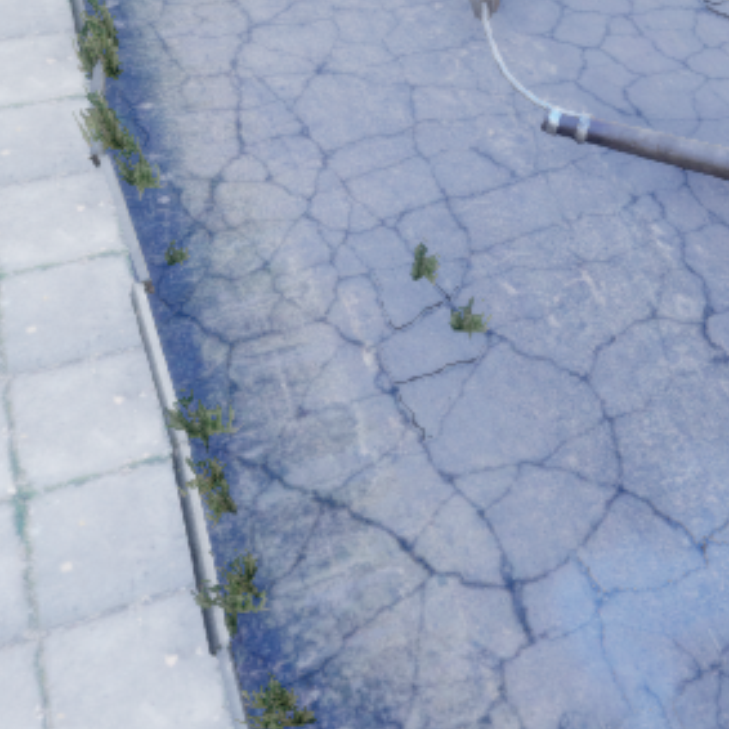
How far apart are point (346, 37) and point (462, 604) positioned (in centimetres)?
612

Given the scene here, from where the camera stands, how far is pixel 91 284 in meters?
7.04

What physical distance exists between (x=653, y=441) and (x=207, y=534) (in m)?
3.25

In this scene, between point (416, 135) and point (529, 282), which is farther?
point (416, 135)

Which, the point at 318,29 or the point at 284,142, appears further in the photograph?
the point at 318,29

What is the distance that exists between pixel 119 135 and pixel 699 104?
5586 millimetres

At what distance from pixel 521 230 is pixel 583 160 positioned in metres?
1.16

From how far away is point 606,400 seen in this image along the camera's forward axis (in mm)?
6207

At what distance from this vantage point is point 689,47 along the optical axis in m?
8.81

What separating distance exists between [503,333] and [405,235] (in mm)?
1309

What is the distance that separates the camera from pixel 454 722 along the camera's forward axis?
4.91 m

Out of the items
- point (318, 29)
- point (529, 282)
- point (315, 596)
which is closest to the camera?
point (315, 596)

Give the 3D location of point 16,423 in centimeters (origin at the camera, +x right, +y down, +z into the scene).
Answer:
(-234, 44, 631)

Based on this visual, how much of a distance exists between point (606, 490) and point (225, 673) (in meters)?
2.82

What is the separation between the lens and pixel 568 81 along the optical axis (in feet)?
27.8

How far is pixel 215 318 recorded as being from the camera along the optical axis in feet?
22.3

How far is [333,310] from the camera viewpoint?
268 inches

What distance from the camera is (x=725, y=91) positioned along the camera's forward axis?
837cm

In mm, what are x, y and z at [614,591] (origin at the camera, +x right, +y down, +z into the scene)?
(1718, 1549, 5313)

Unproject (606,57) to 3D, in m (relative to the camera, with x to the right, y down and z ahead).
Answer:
(2.64, -3.26, 8.70)

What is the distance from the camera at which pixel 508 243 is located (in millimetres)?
7192

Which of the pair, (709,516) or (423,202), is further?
(423,202)

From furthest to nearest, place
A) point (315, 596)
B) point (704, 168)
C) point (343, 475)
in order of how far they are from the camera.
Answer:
point (704, 168), point (343, 475), point (315, 596)
